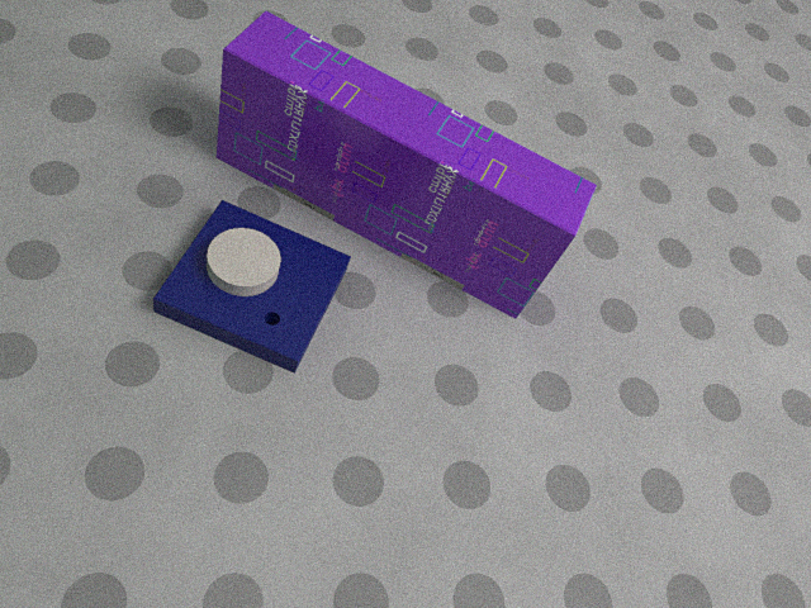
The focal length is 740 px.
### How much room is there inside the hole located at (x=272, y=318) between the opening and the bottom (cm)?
0.9 cm

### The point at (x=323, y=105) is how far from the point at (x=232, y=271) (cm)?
8.8 cm

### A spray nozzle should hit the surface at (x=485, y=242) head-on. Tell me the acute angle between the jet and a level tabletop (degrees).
0°

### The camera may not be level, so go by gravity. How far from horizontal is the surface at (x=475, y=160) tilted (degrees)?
0°

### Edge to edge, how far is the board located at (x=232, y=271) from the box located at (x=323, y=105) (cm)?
2.4 cm

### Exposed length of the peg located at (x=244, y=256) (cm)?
0.8 cm

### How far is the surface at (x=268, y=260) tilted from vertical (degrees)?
90°

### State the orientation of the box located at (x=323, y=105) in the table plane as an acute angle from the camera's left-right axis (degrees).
25°

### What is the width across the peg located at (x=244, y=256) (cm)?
3.4 cm

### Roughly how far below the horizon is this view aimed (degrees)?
54°

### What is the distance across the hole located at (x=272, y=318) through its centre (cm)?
0.7 cm

